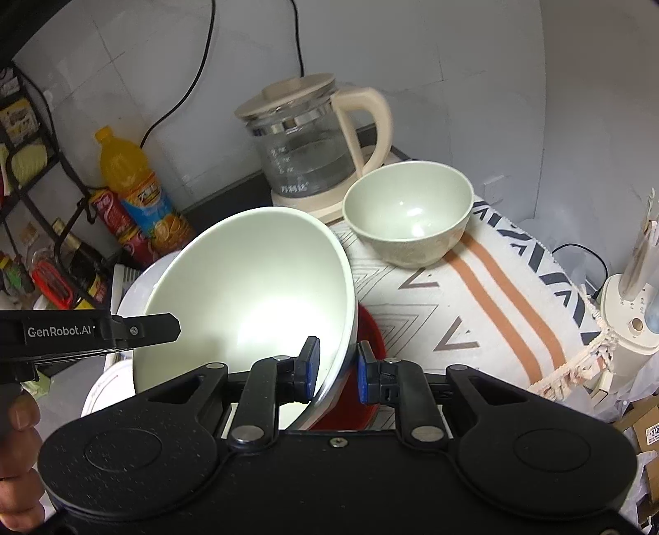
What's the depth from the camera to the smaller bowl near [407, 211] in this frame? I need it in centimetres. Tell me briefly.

39.9 cm.

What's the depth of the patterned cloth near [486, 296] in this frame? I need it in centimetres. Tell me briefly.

30.1 cm.

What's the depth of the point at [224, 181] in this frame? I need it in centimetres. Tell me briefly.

54.6 cm.

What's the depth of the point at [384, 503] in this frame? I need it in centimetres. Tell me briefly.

3.9 cm.

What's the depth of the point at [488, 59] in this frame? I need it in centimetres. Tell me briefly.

52.7 cm.

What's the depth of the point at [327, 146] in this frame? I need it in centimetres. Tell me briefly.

38.2 cm.

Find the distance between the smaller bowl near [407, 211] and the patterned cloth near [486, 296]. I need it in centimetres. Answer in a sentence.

It comes to 16.0 cm.

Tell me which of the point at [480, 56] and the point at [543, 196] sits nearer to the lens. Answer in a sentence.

It looks like the point at [480, 56] is nearer.

